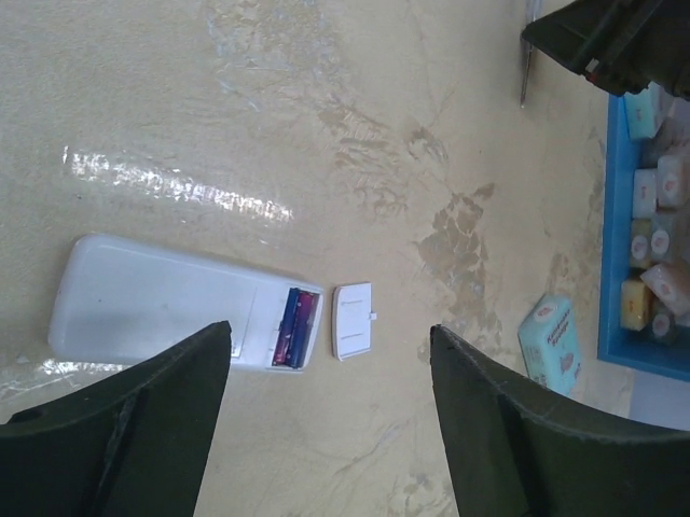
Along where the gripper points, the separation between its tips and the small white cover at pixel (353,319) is 8.1 centimetres.
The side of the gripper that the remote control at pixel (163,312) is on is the left.
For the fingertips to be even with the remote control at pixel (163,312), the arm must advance 3.0 centimetres.
